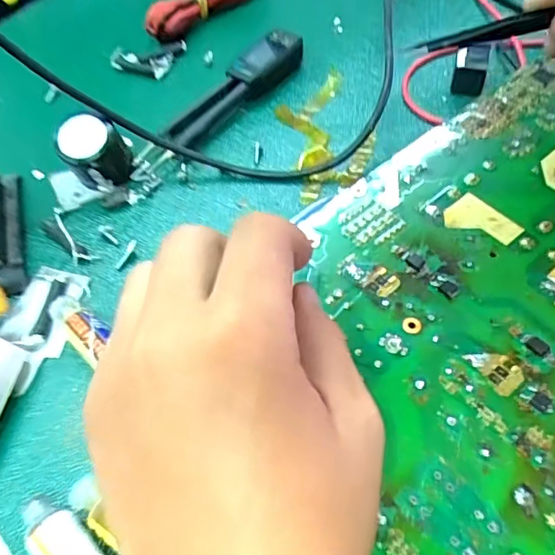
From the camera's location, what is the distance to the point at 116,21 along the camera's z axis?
1.581 feet

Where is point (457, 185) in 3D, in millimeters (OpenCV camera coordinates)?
(90, -46, 278)

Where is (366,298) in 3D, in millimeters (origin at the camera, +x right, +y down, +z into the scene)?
(38, 9, 240)

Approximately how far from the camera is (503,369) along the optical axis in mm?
218

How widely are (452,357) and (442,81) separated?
0.690 ft

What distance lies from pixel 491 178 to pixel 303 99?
14.6cm

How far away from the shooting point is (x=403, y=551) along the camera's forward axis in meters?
0.18

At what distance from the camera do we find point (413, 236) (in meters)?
0.26

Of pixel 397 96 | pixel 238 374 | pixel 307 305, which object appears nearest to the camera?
pixel 238 374

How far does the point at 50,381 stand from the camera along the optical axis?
0.27 metres

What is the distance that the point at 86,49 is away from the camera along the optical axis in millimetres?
465

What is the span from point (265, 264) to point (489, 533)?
4.70 inches

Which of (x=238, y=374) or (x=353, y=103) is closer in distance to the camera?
(x=238, y=374)

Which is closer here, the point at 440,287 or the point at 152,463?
the point at 152,463

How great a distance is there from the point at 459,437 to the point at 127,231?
0.20 m

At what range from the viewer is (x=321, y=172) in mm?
329

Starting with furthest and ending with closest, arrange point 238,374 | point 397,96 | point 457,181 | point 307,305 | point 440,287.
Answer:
point 397,96 > point 457,181 > point 440,287 > point 307,305 > point 238,374

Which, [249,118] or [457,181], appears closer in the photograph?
[457,181]

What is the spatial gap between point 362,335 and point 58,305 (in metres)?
0.15

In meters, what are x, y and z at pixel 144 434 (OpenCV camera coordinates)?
(-0.033, 0.039, 0.141)

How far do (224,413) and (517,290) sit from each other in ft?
0.52

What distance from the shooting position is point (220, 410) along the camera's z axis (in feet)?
0.43

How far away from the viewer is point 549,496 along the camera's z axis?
0.623ft
